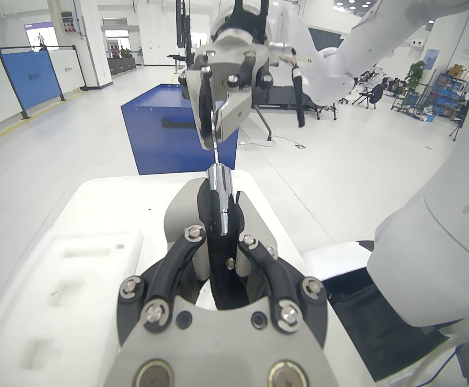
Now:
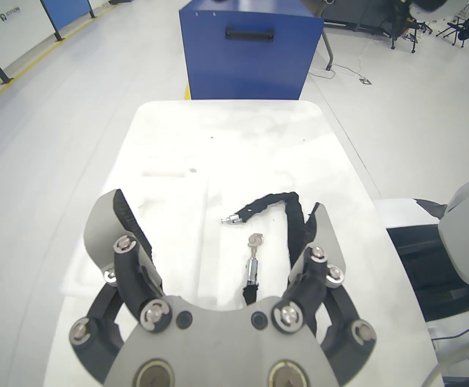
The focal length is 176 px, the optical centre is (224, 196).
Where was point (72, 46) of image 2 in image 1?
[37, 124]
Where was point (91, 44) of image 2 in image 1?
[57, 123]
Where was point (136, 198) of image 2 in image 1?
[51, 285]
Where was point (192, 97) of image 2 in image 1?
[139, 172]
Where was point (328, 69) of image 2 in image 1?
[269, 140]
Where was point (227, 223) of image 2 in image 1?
hidden
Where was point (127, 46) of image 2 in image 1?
[93, 126]
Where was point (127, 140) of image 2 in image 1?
[61, 218]
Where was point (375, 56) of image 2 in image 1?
[305, 127]
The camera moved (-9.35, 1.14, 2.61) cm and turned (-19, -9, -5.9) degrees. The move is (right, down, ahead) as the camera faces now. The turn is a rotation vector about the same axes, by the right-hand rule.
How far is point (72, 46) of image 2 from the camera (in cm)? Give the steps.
In image 1: (37, 124)
Lens distortion: too large to triangulate
Depth ≈ 244.8 cm
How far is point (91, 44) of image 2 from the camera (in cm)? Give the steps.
In image 1: (57, 123)
Lens distortion: too large to triangulate
Depth ≈ 245.7 cm
